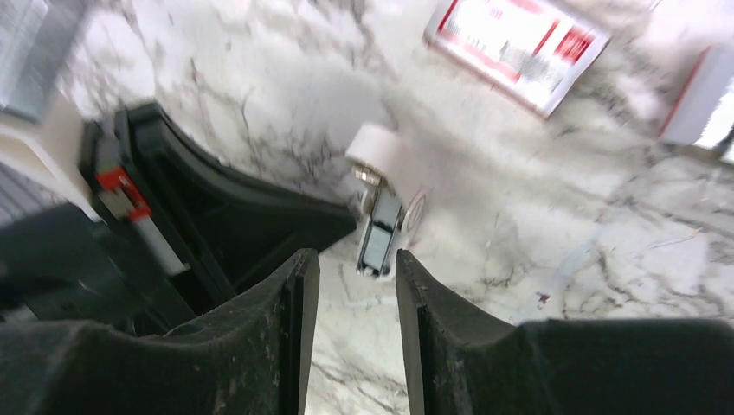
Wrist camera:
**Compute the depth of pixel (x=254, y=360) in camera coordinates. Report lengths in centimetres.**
7.0

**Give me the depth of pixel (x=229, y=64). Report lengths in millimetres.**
244

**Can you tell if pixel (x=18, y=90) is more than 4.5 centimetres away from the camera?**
Yes.

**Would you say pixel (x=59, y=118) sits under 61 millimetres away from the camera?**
No.

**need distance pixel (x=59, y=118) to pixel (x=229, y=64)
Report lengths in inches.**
5.5

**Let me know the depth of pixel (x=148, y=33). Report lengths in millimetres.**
270

